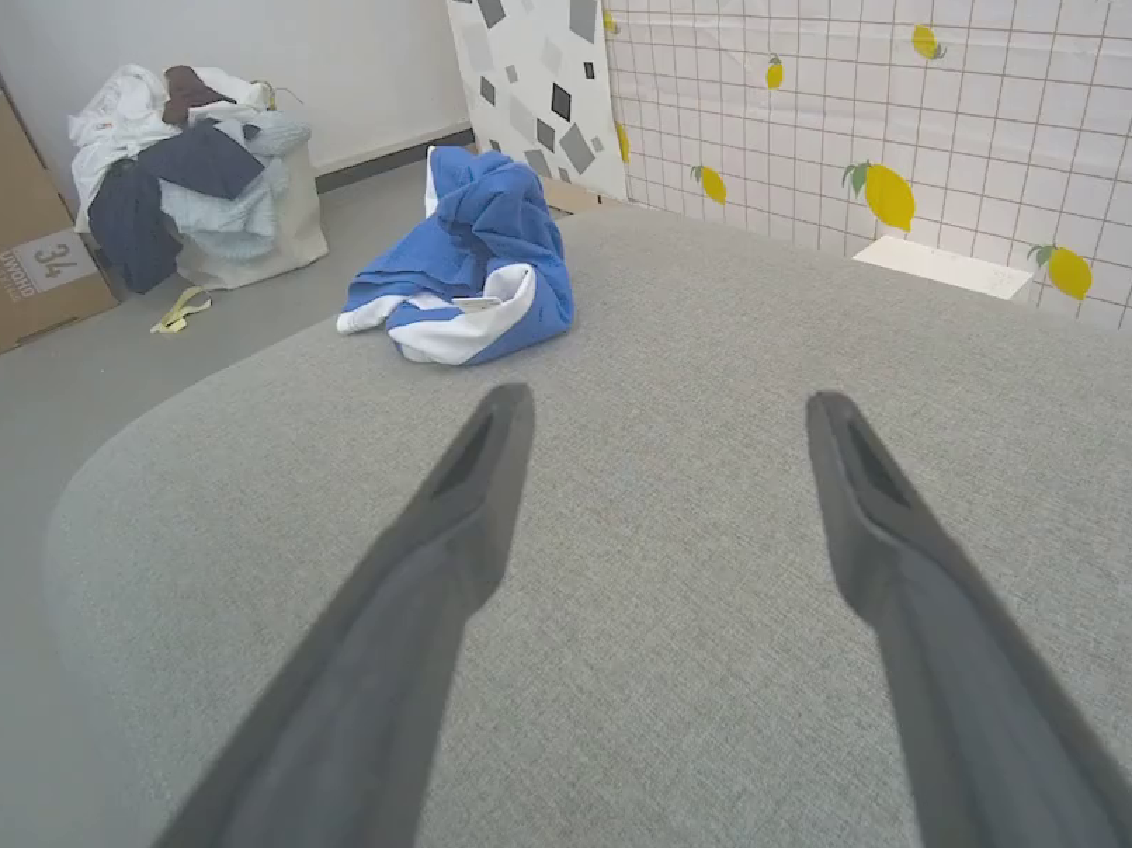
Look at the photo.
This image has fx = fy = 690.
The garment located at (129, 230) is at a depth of 1346 mm.
